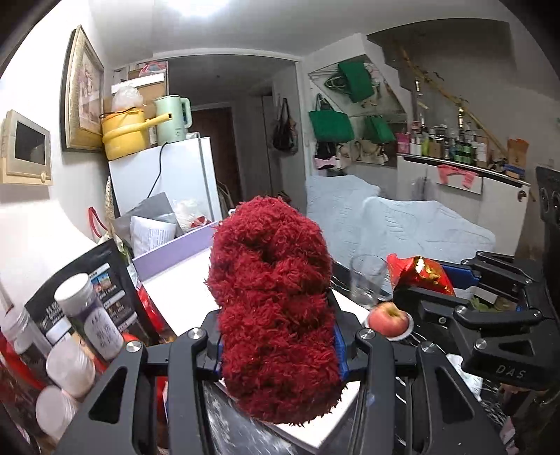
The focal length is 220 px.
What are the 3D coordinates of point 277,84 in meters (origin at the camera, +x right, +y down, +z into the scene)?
(-0.014, -1.760, 2.029)

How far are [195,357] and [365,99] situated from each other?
2826mm

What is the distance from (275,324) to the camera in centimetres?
7.1

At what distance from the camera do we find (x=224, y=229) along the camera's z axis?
0.312 feet

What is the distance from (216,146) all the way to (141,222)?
11.283ft

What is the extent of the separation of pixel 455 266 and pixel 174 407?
18.0cm

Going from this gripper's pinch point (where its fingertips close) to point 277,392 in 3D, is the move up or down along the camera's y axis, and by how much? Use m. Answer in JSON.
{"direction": "down", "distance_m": 0.019}

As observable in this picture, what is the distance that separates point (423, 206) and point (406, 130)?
1547 mm

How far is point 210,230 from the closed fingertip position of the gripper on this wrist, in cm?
39.6

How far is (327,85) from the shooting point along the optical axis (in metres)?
1.774

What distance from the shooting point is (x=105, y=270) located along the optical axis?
0.882ft

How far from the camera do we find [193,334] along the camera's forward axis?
7.4 centimetres

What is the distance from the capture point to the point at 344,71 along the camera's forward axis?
5.445ft

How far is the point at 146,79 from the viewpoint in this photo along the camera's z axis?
74.2 cm

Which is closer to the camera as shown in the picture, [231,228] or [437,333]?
[231,228]

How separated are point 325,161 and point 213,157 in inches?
93.11

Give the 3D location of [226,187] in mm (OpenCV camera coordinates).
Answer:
(-953, -907, 3772)

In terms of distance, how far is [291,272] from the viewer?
0.267 feet

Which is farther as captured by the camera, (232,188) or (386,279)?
(232,188)

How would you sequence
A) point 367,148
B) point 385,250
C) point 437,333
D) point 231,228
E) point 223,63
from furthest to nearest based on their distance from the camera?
point 367,148 → point 223,63 → point 385,250 → point 437,333 → point 231,228

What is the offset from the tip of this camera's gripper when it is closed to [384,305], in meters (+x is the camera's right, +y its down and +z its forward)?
(0.199, 0.093, 0.225)

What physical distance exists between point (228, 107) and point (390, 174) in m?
2.973

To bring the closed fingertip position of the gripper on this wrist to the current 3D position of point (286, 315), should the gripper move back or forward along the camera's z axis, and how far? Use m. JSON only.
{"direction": "back", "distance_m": 0.057}

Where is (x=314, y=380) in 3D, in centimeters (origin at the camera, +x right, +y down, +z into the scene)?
(1.3, 5.0, 6.3)

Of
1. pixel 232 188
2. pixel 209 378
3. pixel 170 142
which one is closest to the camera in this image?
pixel 209 378

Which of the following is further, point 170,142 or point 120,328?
point 170,142

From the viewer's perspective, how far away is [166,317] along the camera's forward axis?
338 millimetres
